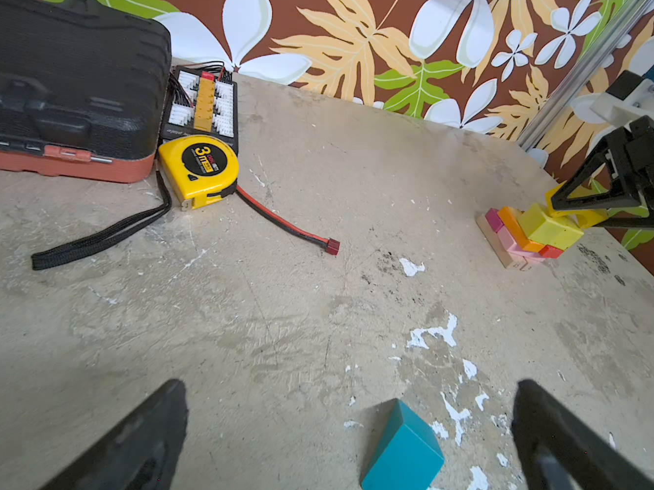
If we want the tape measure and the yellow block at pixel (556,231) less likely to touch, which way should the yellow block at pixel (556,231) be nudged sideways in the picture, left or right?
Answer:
Right
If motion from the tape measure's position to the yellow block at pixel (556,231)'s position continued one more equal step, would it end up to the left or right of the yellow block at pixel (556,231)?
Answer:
Right
